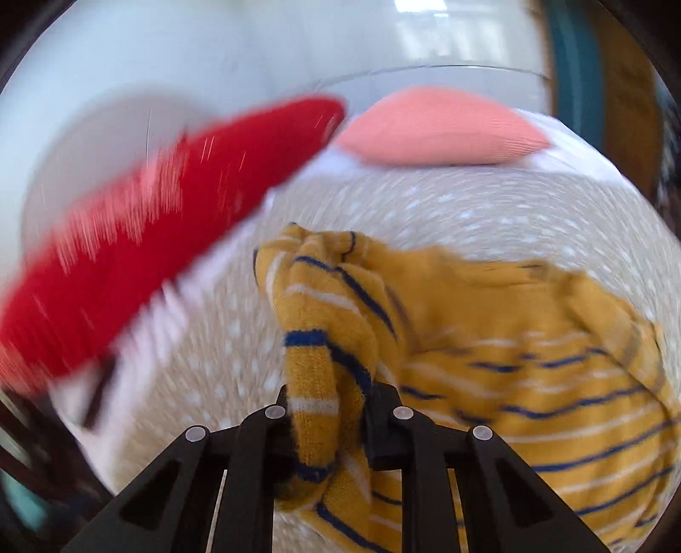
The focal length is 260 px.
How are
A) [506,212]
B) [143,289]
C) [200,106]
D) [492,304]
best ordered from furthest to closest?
[200,106] → [143,289] → [506,212] → [492,304]

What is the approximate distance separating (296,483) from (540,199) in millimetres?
450

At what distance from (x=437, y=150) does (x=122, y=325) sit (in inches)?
26.04

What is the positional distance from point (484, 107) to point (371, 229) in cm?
33.3

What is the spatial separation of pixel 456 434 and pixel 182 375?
0.298 meters

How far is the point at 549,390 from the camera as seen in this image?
0.131 metres

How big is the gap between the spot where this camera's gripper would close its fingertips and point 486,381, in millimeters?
114

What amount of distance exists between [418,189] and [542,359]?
0.325 meters

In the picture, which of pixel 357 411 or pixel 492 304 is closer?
pixel 357 411

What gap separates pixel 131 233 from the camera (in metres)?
0.325

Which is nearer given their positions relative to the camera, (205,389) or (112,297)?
(205,389)

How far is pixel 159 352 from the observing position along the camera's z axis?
11.91 inches

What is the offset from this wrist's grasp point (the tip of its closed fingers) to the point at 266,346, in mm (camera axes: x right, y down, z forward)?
(-74, 20, 137)

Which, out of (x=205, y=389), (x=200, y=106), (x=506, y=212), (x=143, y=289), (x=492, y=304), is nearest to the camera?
(x=492, y=304)

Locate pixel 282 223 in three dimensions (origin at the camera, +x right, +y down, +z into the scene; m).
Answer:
(-0.091, -0.117, 0.429)

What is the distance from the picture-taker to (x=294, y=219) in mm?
428

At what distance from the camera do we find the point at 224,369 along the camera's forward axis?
25.7 centimetres

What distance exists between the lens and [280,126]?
1.932 feet

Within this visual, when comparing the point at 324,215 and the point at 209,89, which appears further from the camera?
the point at 209,89

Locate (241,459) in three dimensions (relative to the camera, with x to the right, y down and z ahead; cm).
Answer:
(-2.5, 4.4, 5.5)

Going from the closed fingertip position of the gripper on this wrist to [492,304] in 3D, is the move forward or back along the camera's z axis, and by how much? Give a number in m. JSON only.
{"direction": "forward", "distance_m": 0.072}

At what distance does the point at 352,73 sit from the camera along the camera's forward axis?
1446 mm

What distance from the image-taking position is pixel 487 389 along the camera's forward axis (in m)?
0.154

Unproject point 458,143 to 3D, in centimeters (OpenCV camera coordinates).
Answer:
(21.3, -25.9, 36.7)

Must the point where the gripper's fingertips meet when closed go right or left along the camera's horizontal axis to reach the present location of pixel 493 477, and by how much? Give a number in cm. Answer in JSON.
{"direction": "right", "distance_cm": 3.8}

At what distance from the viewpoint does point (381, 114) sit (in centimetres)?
40.8

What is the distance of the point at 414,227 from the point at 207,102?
5.697ft
